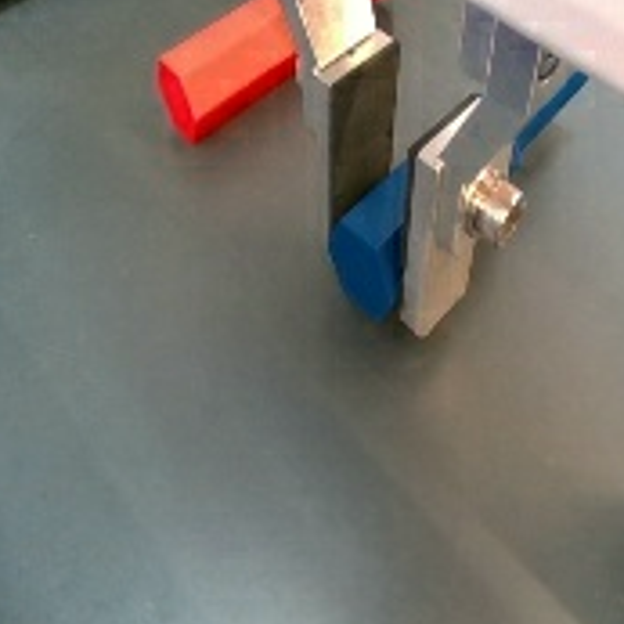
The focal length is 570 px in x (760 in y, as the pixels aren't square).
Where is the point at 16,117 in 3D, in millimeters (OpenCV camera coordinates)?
(-105, -52, 213)

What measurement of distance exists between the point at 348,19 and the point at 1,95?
14.6 cm

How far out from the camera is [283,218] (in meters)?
0.180

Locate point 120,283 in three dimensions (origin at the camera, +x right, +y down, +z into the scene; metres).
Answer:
(-0.056, -0.006, 0.170)

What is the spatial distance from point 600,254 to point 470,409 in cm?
6.1

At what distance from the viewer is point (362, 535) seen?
0.416 ft

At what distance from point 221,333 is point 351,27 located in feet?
0.225

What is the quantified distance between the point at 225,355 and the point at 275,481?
0.033m

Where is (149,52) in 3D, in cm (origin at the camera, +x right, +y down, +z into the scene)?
(-6.3, -7.5, 23.0)

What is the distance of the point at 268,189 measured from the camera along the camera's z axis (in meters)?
0.187

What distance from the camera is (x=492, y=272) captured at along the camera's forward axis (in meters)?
0.164

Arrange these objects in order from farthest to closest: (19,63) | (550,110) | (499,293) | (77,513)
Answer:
1. (19,63)
2. (550,110)
3. (499,293)
4. (77,513)

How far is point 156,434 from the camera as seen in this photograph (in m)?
0.144

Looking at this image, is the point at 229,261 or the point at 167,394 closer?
the point at 167,394

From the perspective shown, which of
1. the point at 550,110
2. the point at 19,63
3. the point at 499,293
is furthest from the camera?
the point at 19,63

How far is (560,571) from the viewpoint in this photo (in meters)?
0.119

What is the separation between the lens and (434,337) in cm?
15.4

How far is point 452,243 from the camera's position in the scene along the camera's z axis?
133 millimetres

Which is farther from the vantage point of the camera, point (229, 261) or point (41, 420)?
point (229, 261)

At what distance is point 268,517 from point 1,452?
0.226 feet

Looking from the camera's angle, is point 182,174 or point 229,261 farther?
point 182,174

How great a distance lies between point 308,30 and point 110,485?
0.094 metres

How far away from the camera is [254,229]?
0.583 feet
